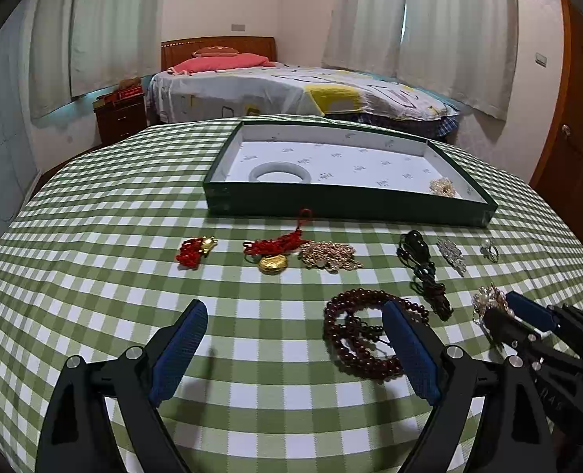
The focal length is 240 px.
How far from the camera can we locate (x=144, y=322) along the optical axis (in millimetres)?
133

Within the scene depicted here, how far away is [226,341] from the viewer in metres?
0.132

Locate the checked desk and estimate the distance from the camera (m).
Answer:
(99, 221), 0.207 m

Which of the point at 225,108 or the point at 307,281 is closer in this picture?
the point at 307,281

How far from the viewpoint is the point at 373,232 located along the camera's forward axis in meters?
0.214

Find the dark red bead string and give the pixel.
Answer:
(358, 335)

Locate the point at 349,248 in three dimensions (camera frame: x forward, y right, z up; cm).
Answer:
(18.8, 4.6, -0.9)

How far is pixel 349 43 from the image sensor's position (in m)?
1.560

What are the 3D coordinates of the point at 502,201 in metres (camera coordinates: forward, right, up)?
(0.306, 0.376, 0.064)

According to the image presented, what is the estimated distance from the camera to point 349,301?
0.491 ft

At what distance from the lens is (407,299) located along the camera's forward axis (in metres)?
0.158

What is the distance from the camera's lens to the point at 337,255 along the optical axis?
183 millimetres

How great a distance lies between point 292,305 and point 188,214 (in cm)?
13.8

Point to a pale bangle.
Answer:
(281,172)

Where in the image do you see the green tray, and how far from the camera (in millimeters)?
[351,209], 218 millimeters

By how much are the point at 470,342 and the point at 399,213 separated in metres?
0.139

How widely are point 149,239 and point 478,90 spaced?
1888 millimetres

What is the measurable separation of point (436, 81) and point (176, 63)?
2269 mm

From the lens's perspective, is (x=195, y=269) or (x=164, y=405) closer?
(x=164, y=405)

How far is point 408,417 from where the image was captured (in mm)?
95

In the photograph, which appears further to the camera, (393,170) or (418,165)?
(418,165)
